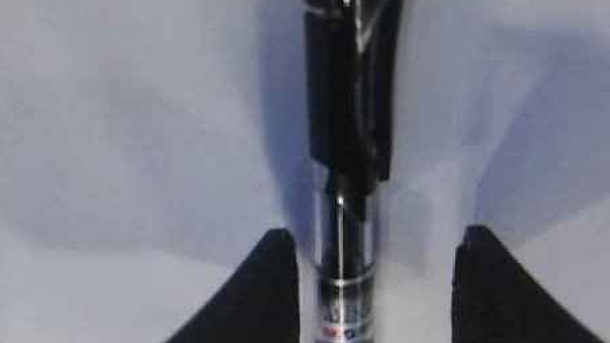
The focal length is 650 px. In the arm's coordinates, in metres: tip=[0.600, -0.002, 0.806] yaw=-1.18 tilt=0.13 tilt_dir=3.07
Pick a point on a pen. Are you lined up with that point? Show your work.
Pen: at (347, 122)
Going straight down, the gripper lands at: (372, 245)
Error right in the image ≈ -0.005 m
Error up in the image ≈ 0.025 m
Image right, in the arm's axes = (cos(yaw), sin(yaw)) = (cos(-1.18), sin(-1.18)) = (0.381, -0.925)
Image up, in the arm's axes = (-sin(yaw), cos(yaw)) = (0.925, 0.381)
Move = error right × image right + error up × image up = -0.005 × (0.381, -0.925) + 0.025 × (0.925, 0.381) = (0.021, 0.014) m
Goal = tip + move = (0.600, -0.002) + (0.021, 0.014) = (0.621, 0.012) m
Distance to move = √(0.021² + 0.014²) = 0.025 m
Lined up (within 0.02 m)? 0.025 ≥ 0.02, so no
